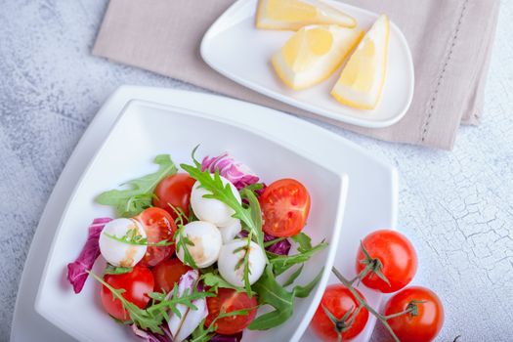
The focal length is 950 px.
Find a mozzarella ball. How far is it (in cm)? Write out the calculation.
Location: (212, 205)
Edges: (191, 196), (233, 213)
Size in pixels = √((233 − 191)² + (213 − 196)²) = 45 px
True size ≈ 2.2 cm
Distance from the camera = focal length × true size ÷ size in pixels = 950 × 2.2 ÷ 45 = 46.4 cm
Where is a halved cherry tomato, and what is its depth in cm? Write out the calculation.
Location: (156, 235)
Edges: (154, 265), (157, 208)
Size in pixels = √((157 − 154)² + (265 − 208)²) = 57 px
True size ≈ 2.9 cm
Distance from the camera = focal length × true size ÷ size in pixels = 950 × 2.9 ÷ 57 = 48.3 cm
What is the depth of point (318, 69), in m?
0.540
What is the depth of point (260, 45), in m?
0.559
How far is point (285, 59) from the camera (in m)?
0.542
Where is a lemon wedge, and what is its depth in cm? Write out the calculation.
Location: (365, 69)
Edges: (351, 106), (386, 16)
Size in pixels = √((386 − 351)² + (106 − 16)²) = 97 px
True size ≈ 5.4 cm
Distance from the camera = focal length × true size ÷ size in pixels = 950 × 5.4 ÷ 97 = 52.9 cm
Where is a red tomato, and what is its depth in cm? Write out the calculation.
Location: (389, 259)
Edges: (380, 231), (397, 290)
Size in pixels = √((397 − 380)² + (290 − 231)²) = 61 px
True size ≈ 3.2 cm
Distance from the camera = focal length × true size ÷ size in pixels = 950 × 3.2 ÷ 61 = 49.8 cm
